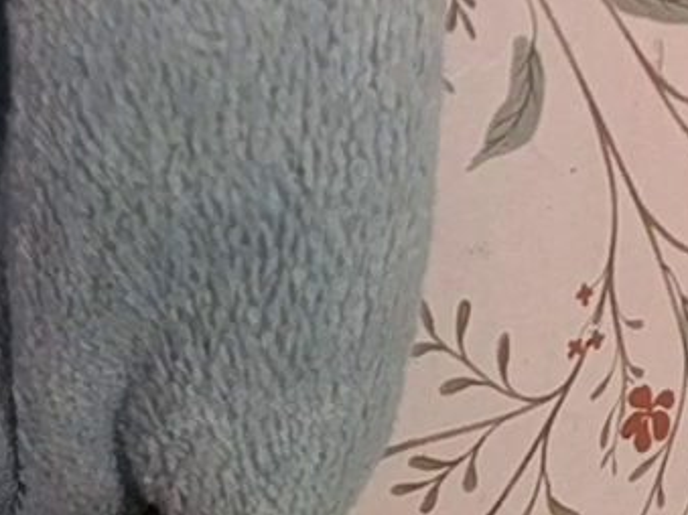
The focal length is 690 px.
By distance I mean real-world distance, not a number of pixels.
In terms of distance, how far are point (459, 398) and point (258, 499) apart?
0.225 ft

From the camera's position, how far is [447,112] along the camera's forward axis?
126 mm

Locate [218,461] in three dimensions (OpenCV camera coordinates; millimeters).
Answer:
(-13, 22, 72)

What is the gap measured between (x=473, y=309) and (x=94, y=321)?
0.258 feet

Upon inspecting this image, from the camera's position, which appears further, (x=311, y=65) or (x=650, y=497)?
(x=650, y=497)

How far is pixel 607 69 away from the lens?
0.134 metres

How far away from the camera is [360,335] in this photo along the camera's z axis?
0.236 ft

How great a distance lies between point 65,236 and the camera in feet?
0.233

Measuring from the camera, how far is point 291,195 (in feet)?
0.225

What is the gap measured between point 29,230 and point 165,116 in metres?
0.021

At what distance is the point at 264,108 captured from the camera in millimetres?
67

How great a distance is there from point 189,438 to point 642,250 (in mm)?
107

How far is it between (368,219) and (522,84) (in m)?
0.073

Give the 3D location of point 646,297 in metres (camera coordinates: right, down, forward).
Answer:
(0.066, 0.010, 0.142)

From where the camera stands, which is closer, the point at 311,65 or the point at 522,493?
the point at 311,65

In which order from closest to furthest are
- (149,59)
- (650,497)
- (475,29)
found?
(149,59) < (475,29) < (650,497)

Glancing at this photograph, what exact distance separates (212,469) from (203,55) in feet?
0.144

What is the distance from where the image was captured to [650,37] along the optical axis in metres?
0.136

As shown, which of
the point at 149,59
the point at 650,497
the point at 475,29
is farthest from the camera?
the point at 650,497

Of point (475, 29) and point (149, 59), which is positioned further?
point (475, 29)

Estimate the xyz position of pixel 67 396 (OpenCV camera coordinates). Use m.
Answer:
(-0.032, 0.017, 0.076)

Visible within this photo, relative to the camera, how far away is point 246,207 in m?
0.069

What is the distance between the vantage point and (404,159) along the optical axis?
0.071 metres
